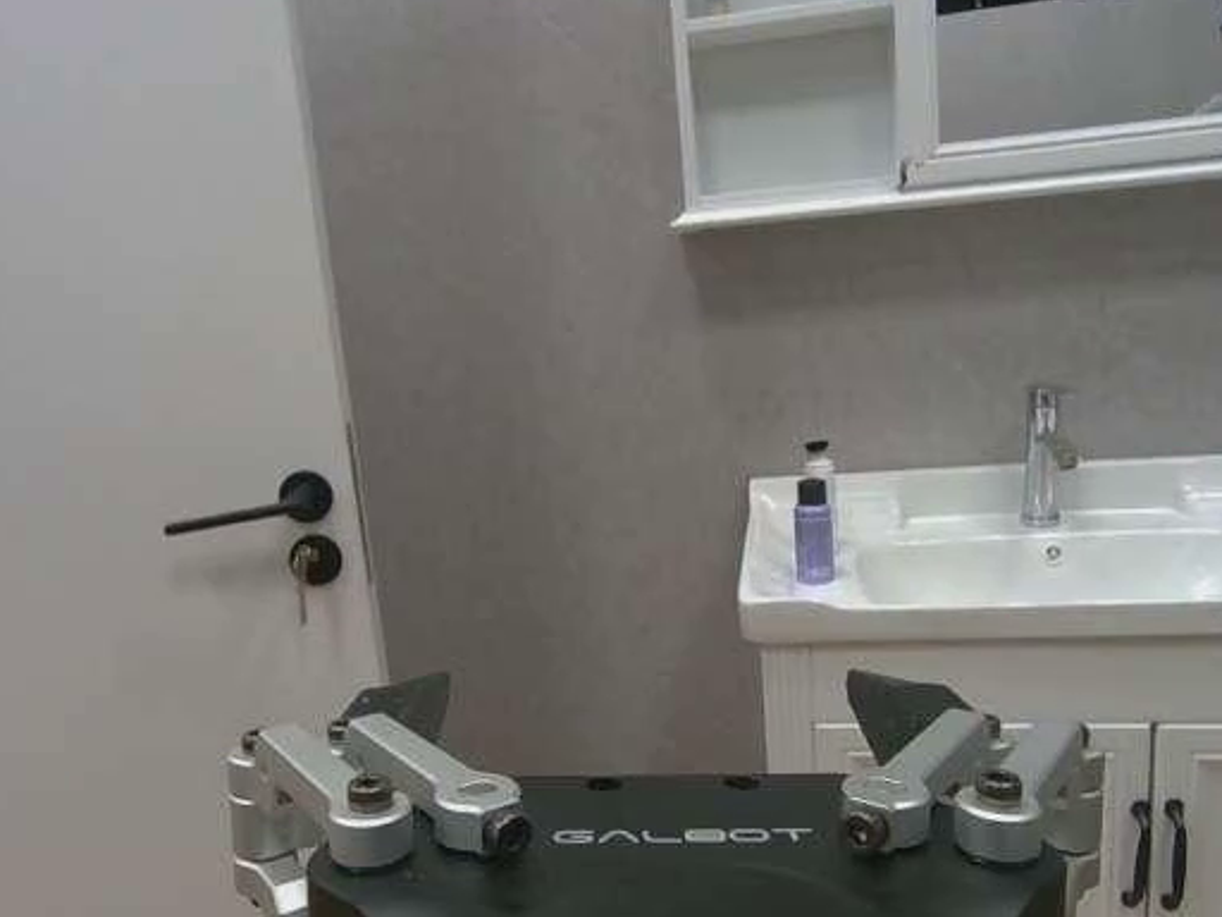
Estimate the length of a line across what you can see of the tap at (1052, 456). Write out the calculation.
Actual span ≈ 19.6 cm
Opposite edges: (1049, 527), (1056, 386)
Span in the image = √((1056 - 1049)² + (527 - 386)²) = 141 px
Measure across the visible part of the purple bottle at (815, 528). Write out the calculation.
Actual span ≈ 12.8 cm
Opposite edges: (815, 478), (815, 583)
Span in the image = 583 - 478 = 105 px
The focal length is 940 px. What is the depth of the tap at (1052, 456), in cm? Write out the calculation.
Depth = focal length · actual span / span in the image = 940 · 19.6 / 141 = 130.7 cm
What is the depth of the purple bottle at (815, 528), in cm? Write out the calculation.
Depth = focal length · actual span / span in the image = 940 · 12.8 / 105 = 114.6 cm
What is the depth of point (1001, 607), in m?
0.912
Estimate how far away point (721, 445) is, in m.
1.425
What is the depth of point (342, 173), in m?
1.438
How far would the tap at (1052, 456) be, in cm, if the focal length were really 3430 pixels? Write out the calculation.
Depth = focal length · actual span / span in the image = 3430 · 19.6 / 141 = 476.8 cm
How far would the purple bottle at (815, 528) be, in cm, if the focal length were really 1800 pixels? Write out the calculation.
Depth = focal length · actual span / span in the image = 1800 · 12.8 / 105 = 219.4 cm
